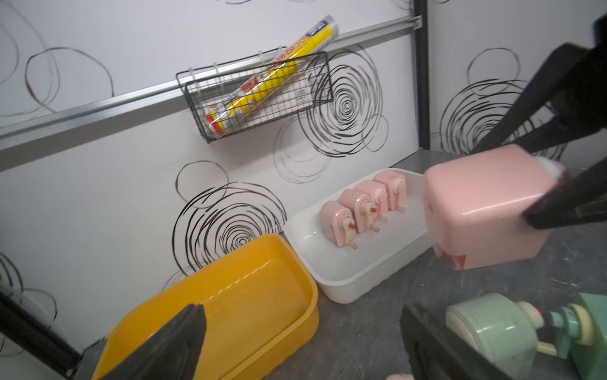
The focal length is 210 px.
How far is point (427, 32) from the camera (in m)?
0.69
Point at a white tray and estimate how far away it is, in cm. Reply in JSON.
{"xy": [338, 271], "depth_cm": 43.8}
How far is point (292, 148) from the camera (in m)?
0.63
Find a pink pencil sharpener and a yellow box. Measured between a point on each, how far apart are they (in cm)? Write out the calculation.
Pink pencil sharpener: at (481, 189), depth ≈ 14.0 cm
Yellow box: at (256, 289), depth ≈ 46.1 cm
Gap in the image plane ≈ 29.6 cm
Depth gap = 46.1 − 14.0 = 32.1 cm
Total distance = √(gap in the image plane² + depth gap²) = √(29.6² + 32.1²) = 43.7 cm
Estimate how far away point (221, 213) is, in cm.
58.0
